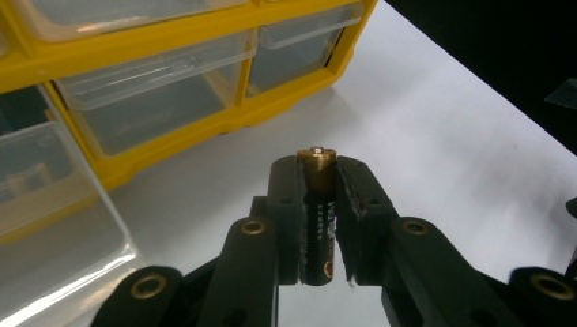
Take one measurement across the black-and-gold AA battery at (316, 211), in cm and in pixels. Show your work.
Physical size ≈ 4.6 cm
Edges: (316, 147), (316, 285)
Size in the image = 285 - 147 = 138 px
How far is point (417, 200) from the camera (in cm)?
29.7
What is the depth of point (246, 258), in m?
0.057
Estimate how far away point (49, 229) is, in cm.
19.5
